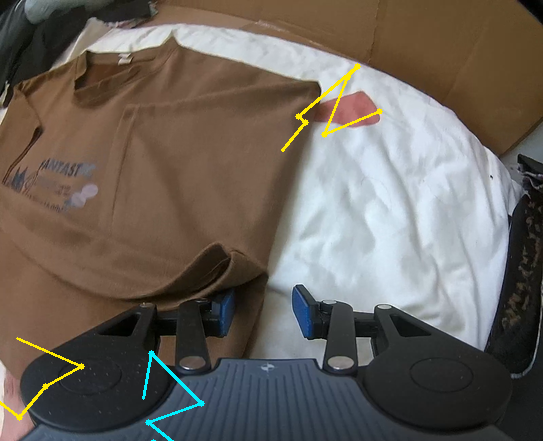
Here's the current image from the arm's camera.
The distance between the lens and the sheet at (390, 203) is 19.1 centimetres.
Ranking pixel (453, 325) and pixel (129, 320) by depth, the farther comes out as pixel (453, 325).
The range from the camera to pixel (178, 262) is 17.0 centimetres.
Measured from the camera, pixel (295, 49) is 25.9 centimetres away.
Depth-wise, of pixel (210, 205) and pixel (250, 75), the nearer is pixel (210, 205).
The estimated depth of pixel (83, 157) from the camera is 20.6 centimetres.
